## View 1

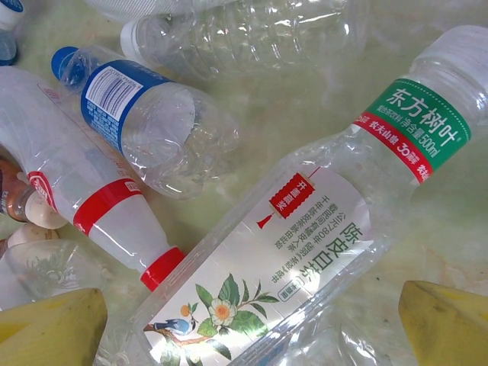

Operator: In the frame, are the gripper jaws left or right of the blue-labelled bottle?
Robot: Right
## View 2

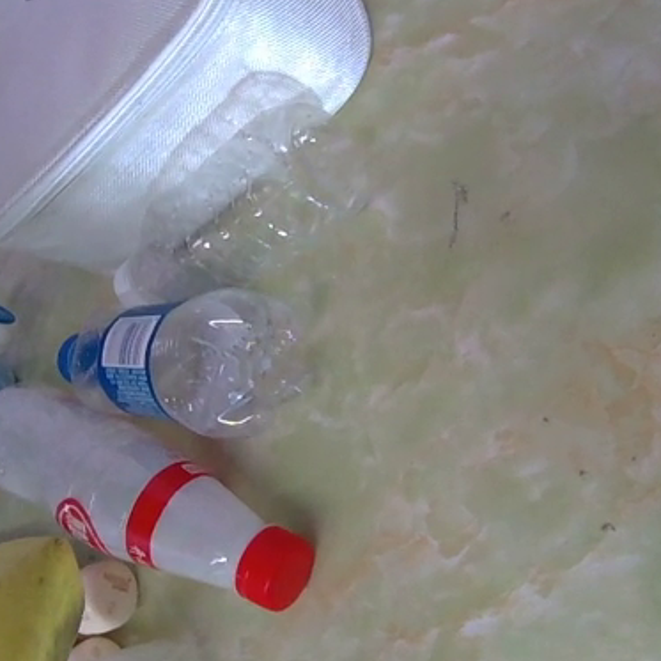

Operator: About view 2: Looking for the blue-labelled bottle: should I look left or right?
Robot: Left
